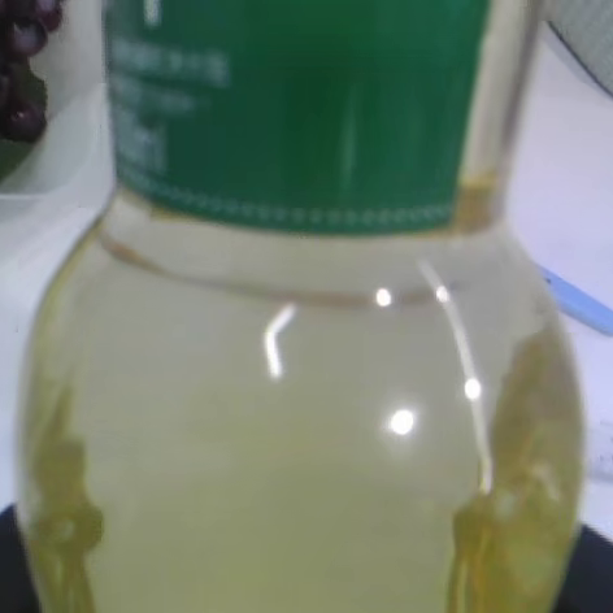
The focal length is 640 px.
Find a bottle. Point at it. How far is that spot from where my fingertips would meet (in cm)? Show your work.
Where the fingertips would meet: pixel (280, 459), depth ≈ 12.0 cm
Bottle: pixel (387, 350), depth ≈ 30.7 cm
Forward = object depth − fingertip depth = 30.7 − 12.0 = 18.7 cm
Right of the fingertips ≈ 5.5 cm
Down from the fingertips ≈ -0.3 cm
Total distance = √(forward² + right² + down²) = √(18.7² + 5.5² + (-0.3)²) = 19.5 cm
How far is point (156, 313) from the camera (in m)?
0.29
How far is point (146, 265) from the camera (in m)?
0.30
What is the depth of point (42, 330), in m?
0.27
